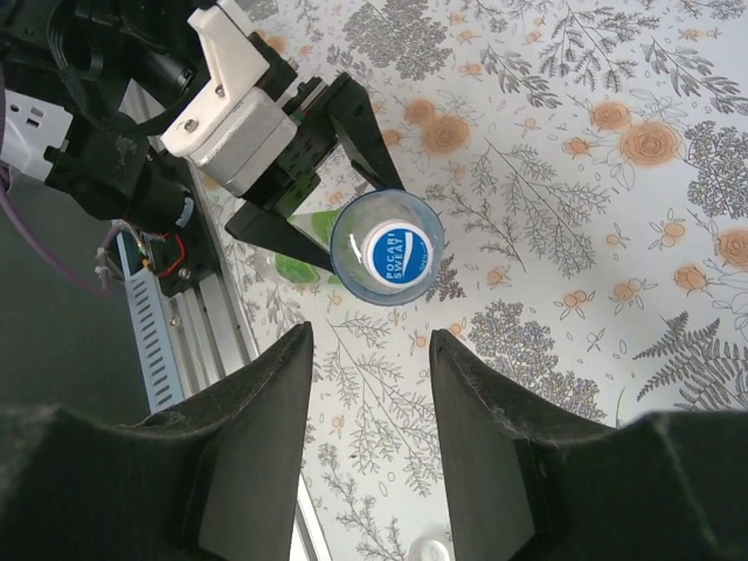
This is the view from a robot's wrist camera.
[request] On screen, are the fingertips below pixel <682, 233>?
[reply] Yes.
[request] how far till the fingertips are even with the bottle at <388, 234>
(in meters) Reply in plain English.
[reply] Roughly 0.061 metres.
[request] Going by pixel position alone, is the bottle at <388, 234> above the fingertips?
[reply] Yes.
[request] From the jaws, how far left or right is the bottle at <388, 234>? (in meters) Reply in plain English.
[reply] About 0.007 metres right, I think.
